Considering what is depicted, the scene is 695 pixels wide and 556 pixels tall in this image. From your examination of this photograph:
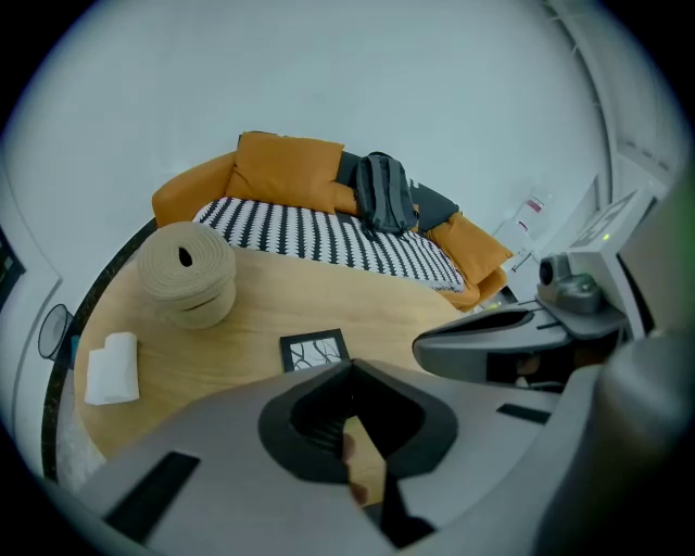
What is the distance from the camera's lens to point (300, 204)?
692 millimetres

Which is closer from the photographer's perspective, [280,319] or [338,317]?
[280,319]

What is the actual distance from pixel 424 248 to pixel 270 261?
80.2 centimetres

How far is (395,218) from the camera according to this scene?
0.78 m

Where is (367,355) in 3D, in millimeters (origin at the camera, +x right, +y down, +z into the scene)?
(36, 145, 292)

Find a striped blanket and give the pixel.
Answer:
[325, 235]

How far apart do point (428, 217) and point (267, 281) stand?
1092 millimetres

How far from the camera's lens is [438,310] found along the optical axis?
0.45 metres

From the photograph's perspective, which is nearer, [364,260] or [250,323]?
[250,323]

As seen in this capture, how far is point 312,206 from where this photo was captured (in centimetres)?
71.1

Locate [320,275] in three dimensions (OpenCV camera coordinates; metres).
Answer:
(-0.066, -0.009, 0.385)

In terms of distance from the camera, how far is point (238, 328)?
0.791 feet

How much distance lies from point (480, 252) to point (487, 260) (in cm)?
6.1

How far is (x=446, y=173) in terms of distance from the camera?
35.57 inches

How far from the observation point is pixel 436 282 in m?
0.71

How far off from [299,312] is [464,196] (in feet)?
4.59

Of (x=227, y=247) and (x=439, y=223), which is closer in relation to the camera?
(x=227, y=247)

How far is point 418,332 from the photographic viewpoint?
0.37 metres
